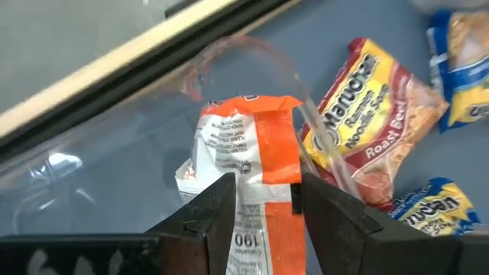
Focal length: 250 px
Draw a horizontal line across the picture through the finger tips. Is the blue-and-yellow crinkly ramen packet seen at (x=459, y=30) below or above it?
above
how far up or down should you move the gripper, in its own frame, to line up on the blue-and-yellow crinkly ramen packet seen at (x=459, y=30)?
up: 73 mm
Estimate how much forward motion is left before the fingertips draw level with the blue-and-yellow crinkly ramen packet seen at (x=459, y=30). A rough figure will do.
154 mm
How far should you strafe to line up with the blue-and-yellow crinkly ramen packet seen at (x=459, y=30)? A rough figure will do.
right: 188 mm
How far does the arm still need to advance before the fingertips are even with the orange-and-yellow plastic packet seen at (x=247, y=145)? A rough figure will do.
6 mm
